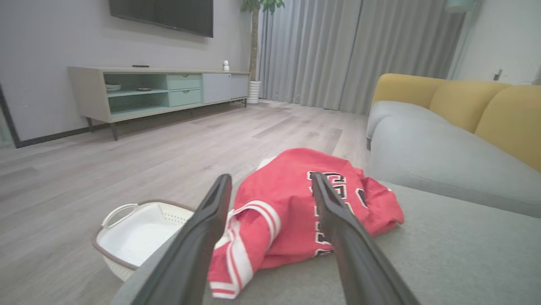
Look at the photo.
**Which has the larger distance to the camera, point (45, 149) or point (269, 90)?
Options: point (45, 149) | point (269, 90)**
point (269, 90)

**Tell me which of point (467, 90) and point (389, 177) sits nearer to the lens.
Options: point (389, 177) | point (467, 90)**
point (389, 177)

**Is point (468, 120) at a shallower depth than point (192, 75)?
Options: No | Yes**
Yes

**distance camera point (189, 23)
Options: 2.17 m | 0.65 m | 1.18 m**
2.17 m

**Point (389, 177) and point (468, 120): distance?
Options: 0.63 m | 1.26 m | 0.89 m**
1.26 m

